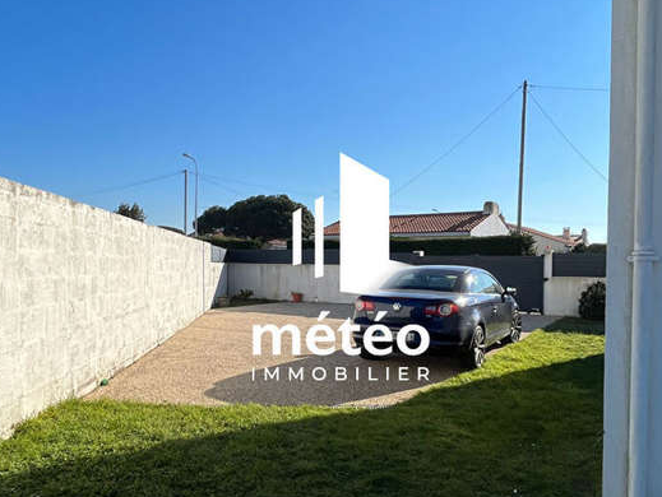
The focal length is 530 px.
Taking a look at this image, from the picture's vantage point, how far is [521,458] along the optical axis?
3.93 meters

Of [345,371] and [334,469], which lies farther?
[345,371]

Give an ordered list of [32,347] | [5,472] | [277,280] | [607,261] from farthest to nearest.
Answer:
1. [277,280]
2. [32,347]
3. [5,472]
4. [607,261]

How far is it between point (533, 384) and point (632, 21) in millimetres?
4513

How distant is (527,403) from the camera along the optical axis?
5.42 m

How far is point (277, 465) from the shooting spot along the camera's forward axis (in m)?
3.62

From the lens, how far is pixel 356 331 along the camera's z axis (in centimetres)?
737

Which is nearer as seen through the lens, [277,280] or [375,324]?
[375,324]

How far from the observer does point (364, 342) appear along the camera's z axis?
7288 millimetres

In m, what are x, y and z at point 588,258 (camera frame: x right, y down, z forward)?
(6.88, 0.34, 14.63)

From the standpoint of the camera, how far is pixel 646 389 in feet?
8.86

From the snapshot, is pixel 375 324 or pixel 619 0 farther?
pixel 375 324

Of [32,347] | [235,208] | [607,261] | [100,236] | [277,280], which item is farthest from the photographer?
[235,208]

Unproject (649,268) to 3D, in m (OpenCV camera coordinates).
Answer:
(1.58, 0.11, 2.72)

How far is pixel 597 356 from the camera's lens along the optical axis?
27.2 ft

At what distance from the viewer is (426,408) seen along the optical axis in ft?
17.2

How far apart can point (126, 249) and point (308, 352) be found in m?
3.30

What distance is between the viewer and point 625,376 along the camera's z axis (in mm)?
2788

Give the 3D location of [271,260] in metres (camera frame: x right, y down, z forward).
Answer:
(-2.20, 0.53, 19.08)

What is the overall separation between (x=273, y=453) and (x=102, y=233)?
3.60 meters

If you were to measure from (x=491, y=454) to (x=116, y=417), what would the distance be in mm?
3188

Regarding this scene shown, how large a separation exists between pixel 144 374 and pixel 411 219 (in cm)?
2495

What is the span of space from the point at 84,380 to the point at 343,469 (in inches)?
133
